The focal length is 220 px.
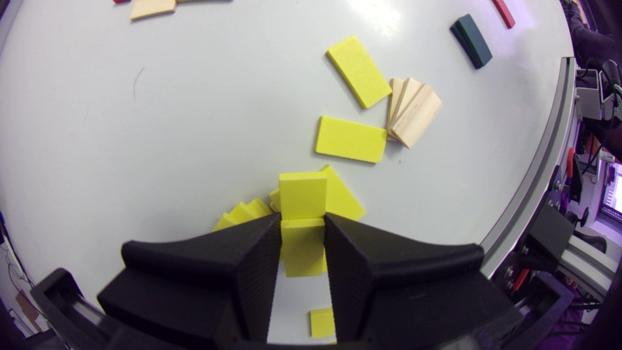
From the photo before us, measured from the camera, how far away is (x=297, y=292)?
15.0 cm

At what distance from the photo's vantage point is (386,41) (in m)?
0.121

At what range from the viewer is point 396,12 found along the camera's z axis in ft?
0.385

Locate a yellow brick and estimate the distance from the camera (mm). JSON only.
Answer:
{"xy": [302, 201], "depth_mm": 122}

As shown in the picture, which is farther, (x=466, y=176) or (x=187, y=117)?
(x=466, y=176)

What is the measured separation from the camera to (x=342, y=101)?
0.127 m

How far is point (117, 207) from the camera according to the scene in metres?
0.126

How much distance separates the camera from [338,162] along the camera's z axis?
13.3cm

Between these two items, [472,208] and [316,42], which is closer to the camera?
[316,42]

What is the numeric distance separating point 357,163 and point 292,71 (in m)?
0.068

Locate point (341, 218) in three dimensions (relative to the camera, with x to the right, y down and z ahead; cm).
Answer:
(2.2, 3.2, 11.5)

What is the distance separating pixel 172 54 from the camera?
11.1cm

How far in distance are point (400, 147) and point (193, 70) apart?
14.0cm

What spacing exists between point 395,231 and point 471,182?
82mm

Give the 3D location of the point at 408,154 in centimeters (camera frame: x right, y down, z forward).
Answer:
(7.2, -0.3, 13.7)

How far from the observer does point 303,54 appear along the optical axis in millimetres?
119

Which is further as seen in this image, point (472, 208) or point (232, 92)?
point (472, 208)

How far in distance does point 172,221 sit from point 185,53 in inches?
4.43
